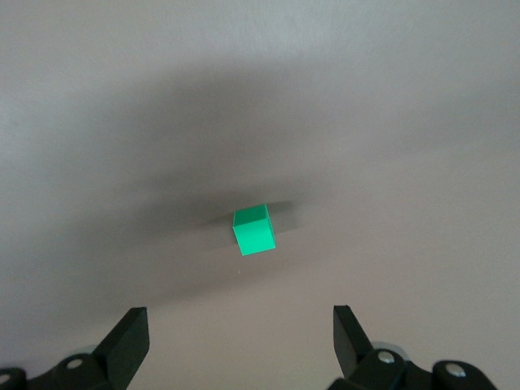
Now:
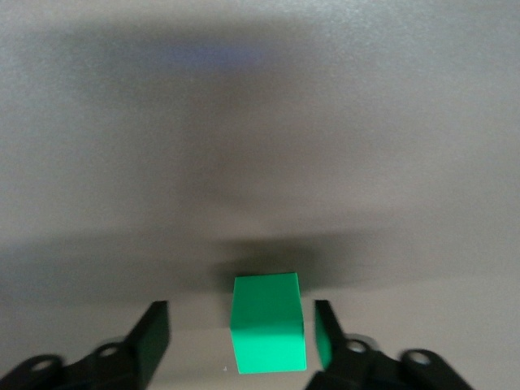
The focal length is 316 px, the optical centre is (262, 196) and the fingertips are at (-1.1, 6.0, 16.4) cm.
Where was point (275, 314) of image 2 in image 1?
[253, 218]
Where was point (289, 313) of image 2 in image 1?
[261, 217]
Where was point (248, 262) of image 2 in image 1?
[238, 203]
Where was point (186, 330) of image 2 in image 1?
[208, 250]
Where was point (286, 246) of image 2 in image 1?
[259, 190]
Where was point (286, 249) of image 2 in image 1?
[259, 192]
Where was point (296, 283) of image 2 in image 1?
[266, 208]
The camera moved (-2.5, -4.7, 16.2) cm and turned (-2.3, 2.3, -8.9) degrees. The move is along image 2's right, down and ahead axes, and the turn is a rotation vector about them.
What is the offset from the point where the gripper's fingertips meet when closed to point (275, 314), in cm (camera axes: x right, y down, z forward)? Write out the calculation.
In image 1: (253, 218)
Lens distortion: small
Without the rotation = (253, 218) rotated by (2.3, -2.3, 8.9) degrees = (238, 203)
Disparity in y = 203 - 314 = -111 px
Pixels from centre = 203 - 196 = 7 px
Depth = (focal length · move down - pixels from centre · move ahead) / disparity = (316 · (-4.7) - 7 · 16.2) / (-111) = (-1485.2 - 113.4) / (-111) = -1598.6 / (-111) = 14.4 cm
Right of the camera = (x - centre x) · depth / focal length = (275 - 262) · 14.4 / 316 = 0.6 cm
Down from the camera = (y - centre y) · depth / focal length = (314 - 196) · 14.4 / 316 = 5.4 cm
From the fingertips = (right, down, depth) - fingertips = (0.6, 5.4, 14.4) - (-1.1, 6.0, 16.4) = (1.7, -0.6, -2.0) cm
Between the fingers? yes
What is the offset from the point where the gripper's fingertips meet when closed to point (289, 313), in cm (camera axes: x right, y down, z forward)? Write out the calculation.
In image 1: (261, 217)
Lens distortion: small
Without the rotation = (261, 217) rotated by (2.3, -2.3, 8.9) degrees = (246, 203)
Disparity in y = 203 - 313 = -110 px
Pixels from centre = 203 - 196 = 7 px
Depth = (focal length · move down - pixels from centre · move ahead) / disparity = (316 · (-4.7) - 7 · 16.2) / (-110) = (-1485.2 - 113.4) / (-110) = -1598.6 / (-110) = 14.5 cm
Right of the camera = (x - centre x) · depth / focal length = (289 - 262) · 14.5 / 316 = 1.2 cm
Down from the camera = (y - centre y) · depth / focal length = (313 - 196) · 14.5 / 316 = 5.4 cm
From the fingertips = (right, down, depth) - fingertips = (1.2, 5.4, 14.5) - (-1.1, 6.0, 16.4) = (2.3, -0.6, -1.9) cm
Between the fingers? maybe
